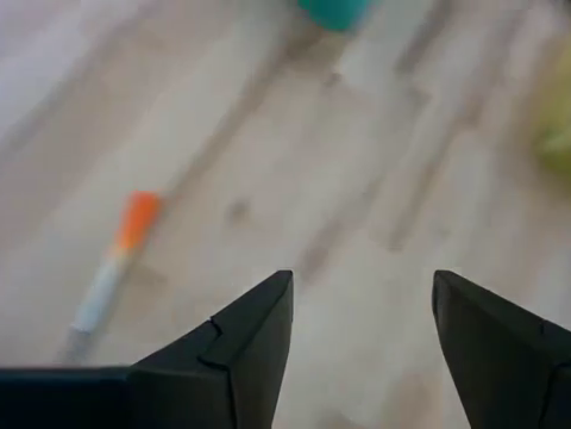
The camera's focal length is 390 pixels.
<question>how far till the fingertips are even with the orange-capped pen near (114, 268)
Give it in cm.</question>
<answer>12.6 cm</answer>
<question>Left or right of the claw is the orange-capped pen near (114, 268)?</question>
<answer>left</answer>
